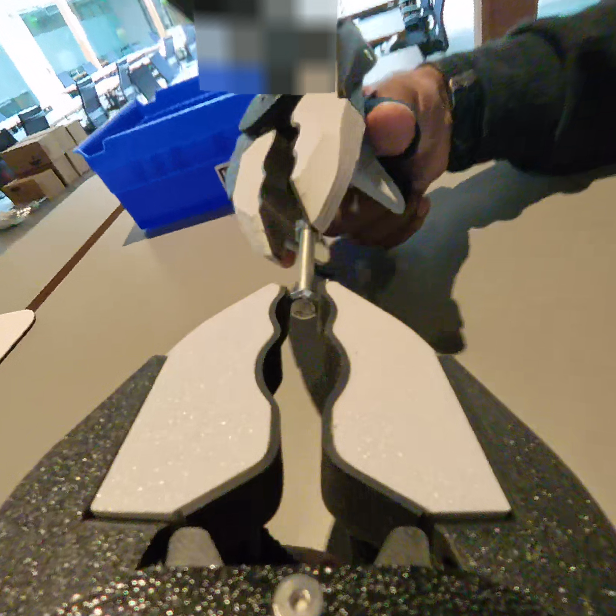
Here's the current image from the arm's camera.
Please determine how far apart the spot at pixel (468, 519) and the spot at pixel (527, 408) are. In centimeters, please. A rough figure will do. Answer in JSON.
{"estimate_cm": 14}

How far off is the spot at pixel (222, 135) from whoever took this picture, in centimeters? A rough figure will do. Answer in JSON.
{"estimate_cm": 40}

How far away from the viewer does the spot at pixel (527, 408) sit, in centimeters? A rough figure will do. Answer in JSON.
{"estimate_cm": 19}

distance from camera to the spot at pixel (422, 488), in centimeters? A rough figure will do. Answer in JSON.
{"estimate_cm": 7}

